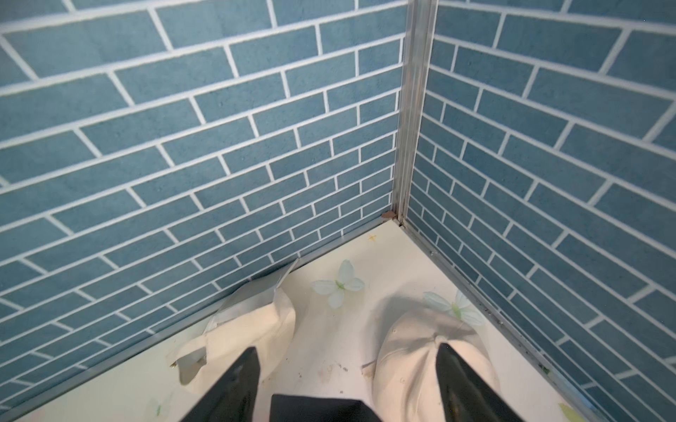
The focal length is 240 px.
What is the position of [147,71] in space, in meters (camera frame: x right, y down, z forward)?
(-0.231, -0.163, 0.281)

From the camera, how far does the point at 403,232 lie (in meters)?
0.637

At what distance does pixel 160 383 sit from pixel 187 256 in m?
0.228

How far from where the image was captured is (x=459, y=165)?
0.480 meters

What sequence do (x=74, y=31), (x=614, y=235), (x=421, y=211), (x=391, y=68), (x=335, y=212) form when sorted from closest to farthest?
1. (x=74, y=31)
2. (x=614, y=235)
3. (x=391, y=68)
4. (x=335, y=212)
5. (x=421, y=211)

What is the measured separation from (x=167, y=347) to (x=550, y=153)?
2.450 ft

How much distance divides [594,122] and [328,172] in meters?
0.386

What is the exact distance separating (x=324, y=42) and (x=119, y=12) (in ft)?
0.756

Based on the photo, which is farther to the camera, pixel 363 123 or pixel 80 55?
pixel 363 123

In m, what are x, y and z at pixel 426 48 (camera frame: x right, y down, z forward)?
(0.149, -0.275, 0.411)

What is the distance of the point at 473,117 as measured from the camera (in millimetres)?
416

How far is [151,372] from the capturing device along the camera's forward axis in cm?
46.0

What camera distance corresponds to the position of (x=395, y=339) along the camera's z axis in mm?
396

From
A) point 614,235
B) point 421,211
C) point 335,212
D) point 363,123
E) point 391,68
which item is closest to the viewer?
point 614,235

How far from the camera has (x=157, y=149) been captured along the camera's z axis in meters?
0.328

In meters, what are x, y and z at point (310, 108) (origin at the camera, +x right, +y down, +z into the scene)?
(-0.051, -0.171, 0.393)

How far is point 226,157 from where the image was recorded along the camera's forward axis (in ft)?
1.252

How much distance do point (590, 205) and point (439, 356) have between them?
1.196 feet

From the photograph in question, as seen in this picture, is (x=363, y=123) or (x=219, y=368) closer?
(x=219, y=368)

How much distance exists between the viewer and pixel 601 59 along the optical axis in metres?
0.254

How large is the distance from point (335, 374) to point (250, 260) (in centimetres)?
28.3

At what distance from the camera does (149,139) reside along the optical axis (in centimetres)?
31.7

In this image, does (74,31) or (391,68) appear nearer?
(74,31)
